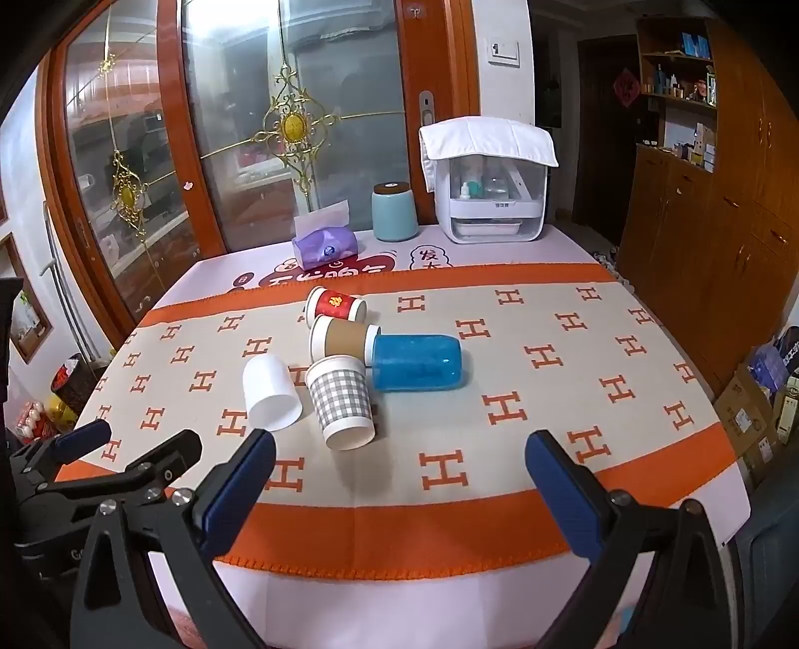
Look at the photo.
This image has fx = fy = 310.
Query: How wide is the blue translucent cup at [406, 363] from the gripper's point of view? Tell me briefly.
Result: Looks like 6.5 centimetres.
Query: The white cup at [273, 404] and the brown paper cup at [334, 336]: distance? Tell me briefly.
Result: Estimated: 11.3 centimetres.
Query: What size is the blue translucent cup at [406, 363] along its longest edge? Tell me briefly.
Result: Looks like 10.1 centimetres.
